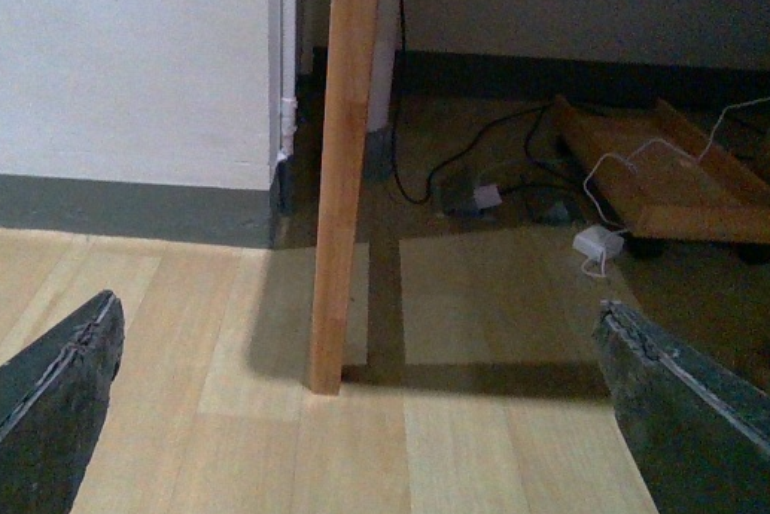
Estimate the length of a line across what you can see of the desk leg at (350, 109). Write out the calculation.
Actual span ~ 3.7 cm
Edges: (325, 108), (367, 111)
Apparent span = sqrt((367 - 325)**2 + (111 - 108)**2) = 42 px
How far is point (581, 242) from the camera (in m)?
0.987
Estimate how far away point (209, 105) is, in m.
0.858
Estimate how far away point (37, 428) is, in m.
0.075
